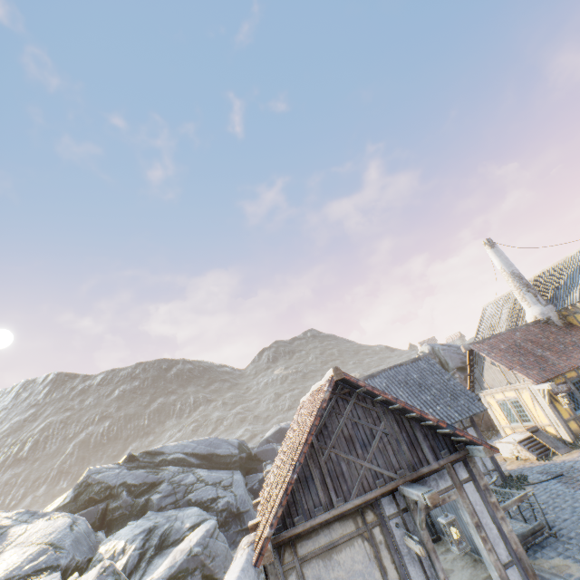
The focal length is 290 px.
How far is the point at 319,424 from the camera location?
7.59m

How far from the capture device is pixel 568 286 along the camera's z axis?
18.2 m

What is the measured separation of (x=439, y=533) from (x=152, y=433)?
3343 inches

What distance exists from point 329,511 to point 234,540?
14939 mm

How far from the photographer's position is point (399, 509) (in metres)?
7.11

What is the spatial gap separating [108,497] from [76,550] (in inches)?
318

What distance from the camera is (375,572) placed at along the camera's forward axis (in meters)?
6.57

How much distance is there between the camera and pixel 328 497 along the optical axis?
6.91m

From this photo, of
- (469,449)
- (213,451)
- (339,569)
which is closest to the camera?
(339,569)

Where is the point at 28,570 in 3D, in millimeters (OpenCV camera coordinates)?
(-9783, 10495, 10852)

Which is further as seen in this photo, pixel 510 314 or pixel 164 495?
pixel 510 314

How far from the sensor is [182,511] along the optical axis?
16219 mm

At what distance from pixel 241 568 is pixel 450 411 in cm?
1066

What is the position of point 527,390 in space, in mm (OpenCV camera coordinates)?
(12215, 5142, 14891)

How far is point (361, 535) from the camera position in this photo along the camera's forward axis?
685 cm

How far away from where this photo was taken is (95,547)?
14.0 metres

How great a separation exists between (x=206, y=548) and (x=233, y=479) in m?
8.49

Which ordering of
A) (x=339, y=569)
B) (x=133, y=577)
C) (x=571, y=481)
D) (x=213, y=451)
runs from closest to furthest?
1. (x=339, y=569)
2. (x=571, y=481)
3. (x=133, y=577)
4. (x=213, y=451)

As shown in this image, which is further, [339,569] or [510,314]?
[510,314]

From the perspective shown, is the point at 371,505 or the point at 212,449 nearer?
the point at 371,505

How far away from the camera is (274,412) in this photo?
2825 inches

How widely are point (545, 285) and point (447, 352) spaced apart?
839 cm

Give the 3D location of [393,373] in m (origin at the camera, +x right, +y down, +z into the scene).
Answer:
(5.47, 4.41, 15.27)
